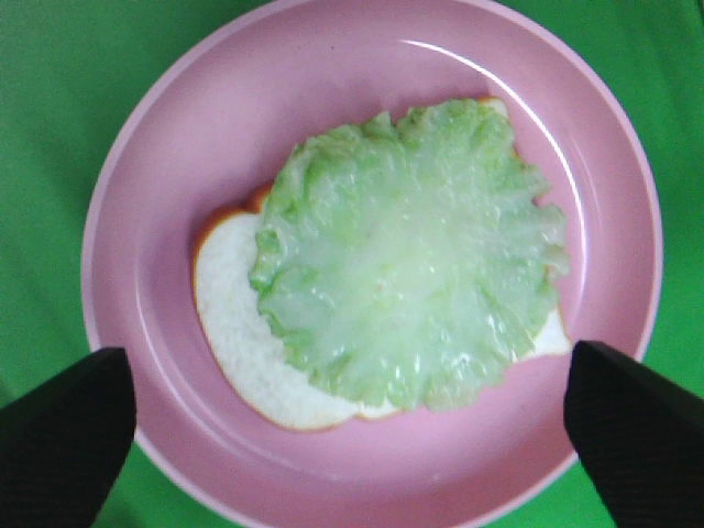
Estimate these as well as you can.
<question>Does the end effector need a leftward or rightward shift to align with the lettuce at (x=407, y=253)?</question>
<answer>right</answer>
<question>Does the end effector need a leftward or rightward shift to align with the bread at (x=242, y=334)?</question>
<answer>left</answer>
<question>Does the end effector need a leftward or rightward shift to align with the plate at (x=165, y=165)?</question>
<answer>left</answer>
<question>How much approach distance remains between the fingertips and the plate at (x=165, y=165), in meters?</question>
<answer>0.085 m</answer>
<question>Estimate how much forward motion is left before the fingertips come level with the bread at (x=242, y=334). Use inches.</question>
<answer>2.7 in</answer>
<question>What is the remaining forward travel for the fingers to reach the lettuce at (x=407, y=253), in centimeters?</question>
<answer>7.9 cm</answer>
